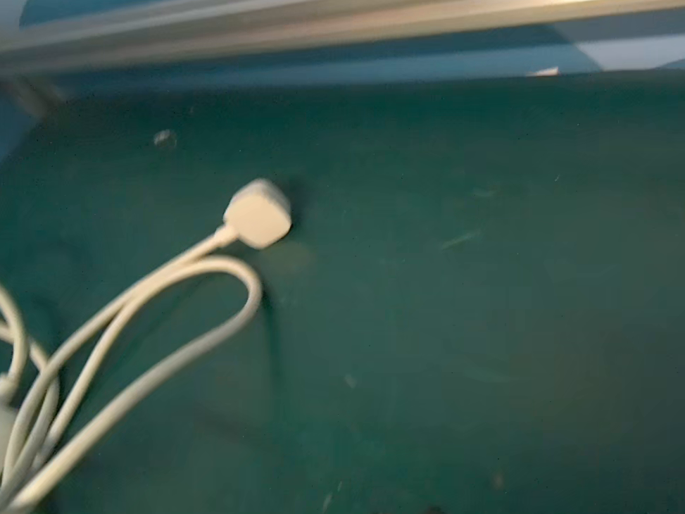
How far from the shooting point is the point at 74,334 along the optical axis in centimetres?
35.3

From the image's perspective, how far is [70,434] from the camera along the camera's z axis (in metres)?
0.298

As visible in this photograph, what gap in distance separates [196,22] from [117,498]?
0.295m

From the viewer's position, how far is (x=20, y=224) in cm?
49.0

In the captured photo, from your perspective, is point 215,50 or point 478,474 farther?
point 215,50

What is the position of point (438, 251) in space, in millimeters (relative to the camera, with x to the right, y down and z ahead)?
(55, -3, 258)

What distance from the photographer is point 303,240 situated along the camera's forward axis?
1.014ft

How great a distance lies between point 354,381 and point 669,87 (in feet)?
0.766

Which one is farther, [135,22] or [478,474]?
[135,22]

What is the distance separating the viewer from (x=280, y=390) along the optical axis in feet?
0.820

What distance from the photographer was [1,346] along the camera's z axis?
0.382 metres

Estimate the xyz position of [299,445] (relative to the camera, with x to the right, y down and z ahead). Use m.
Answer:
(-0.019, 0.084, 0.227)

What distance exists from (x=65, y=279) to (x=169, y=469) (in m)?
0.212

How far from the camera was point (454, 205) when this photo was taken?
27.2 centimetres

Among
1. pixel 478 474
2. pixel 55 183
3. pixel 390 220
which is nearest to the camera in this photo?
pixel 478 474

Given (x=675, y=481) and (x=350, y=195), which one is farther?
(x=350, y=195)

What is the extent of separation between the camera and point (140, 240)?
1.271 ft

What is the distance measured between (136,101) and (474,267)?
0.451m

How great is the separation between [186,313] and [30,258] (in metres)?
0.210

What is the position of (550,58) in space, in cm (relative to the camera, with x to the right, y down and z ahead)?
(13.7, -12.0, 30.0)

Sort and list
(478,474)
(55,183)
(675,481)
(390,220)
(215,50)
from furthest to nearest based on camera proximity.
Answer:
(55,183), (215,50), (390,220), (478,474), (675,481)

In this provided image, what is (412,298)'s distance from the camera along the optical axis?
24.7cm

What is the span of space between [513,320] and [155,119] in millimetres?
422
